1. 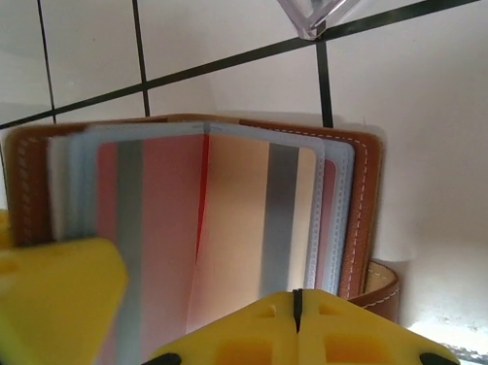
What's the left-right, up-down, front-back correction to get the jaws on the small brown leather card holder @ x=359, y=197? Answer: 19 millimetres to the right, 11 millimetres up, 36 millimetres forward
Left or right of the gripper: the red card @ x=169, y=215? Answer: left
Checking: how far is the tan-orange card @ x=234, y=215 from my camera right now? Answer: 150 millimetres
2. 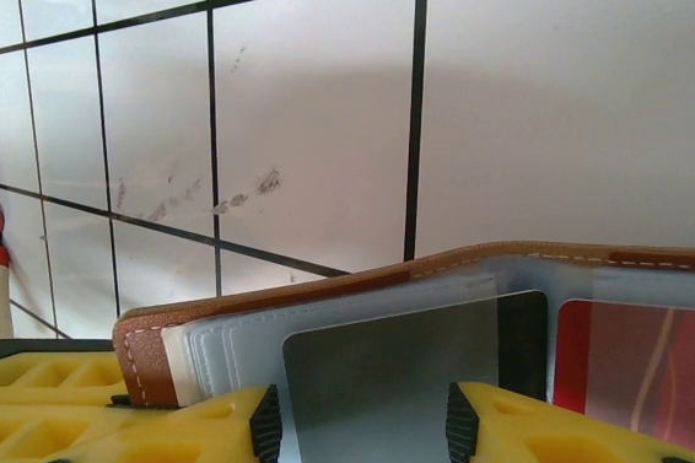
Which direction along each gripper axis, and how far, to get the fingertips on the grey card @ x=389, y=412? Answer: 6 millimetres to the right, 5 millimetres down, 4 millimetres forward
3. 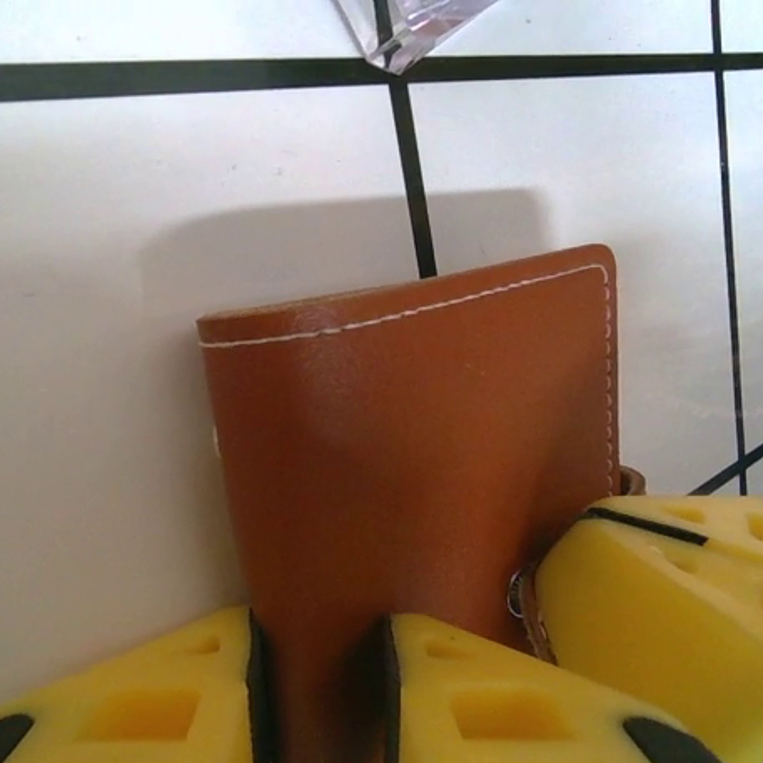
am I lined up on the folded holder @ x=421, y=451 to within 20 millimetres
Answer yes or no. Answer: no
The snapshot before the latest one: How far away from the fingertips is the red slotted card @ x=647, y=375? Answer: 62 millimetres
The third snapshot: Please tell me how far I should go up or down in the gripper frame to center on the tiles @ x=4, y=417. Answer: 38 millimetres up
